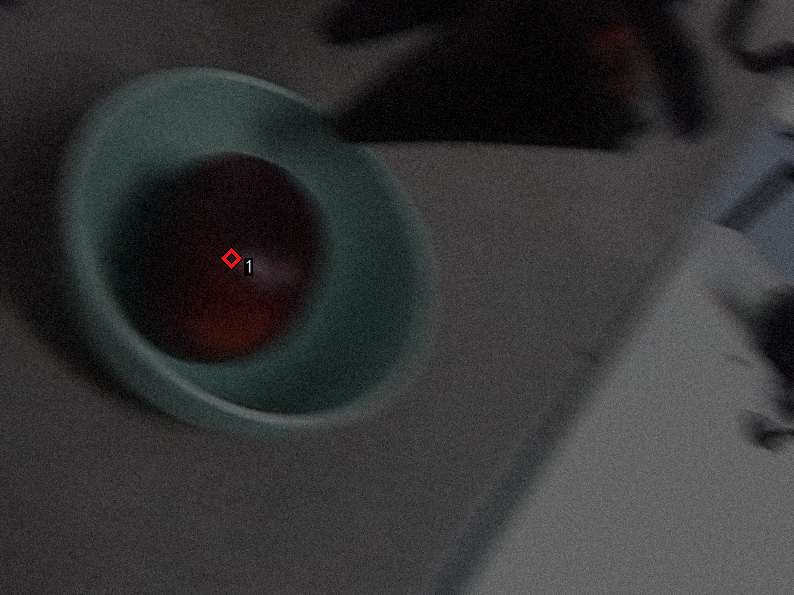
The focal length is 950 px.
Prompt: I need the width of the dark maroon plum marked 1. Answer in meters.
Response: 0.053m

